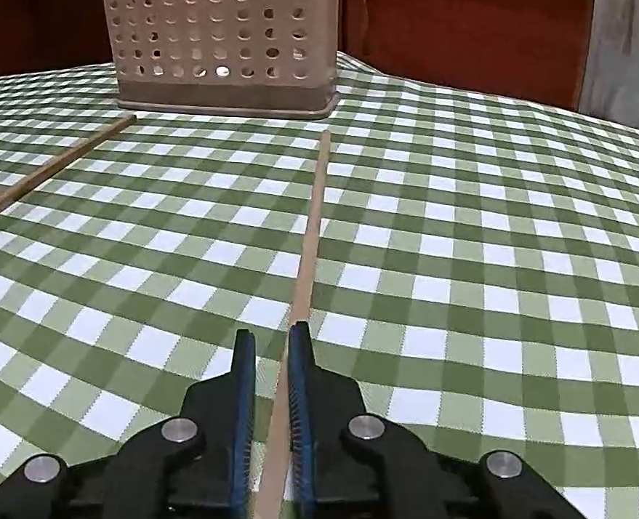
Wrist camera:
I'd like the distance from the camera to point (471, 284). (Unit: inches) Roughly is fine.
7
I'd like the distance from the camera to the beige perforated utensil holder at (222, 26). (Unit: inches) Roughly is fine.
11
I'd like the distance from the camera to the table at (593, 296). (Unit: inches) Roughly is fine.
7
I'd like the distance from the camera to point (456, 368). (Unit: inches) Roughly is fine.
6
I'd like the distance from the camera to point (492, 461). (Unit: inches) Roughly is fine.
3
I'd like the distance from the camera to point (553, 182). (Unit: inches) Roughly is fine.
10
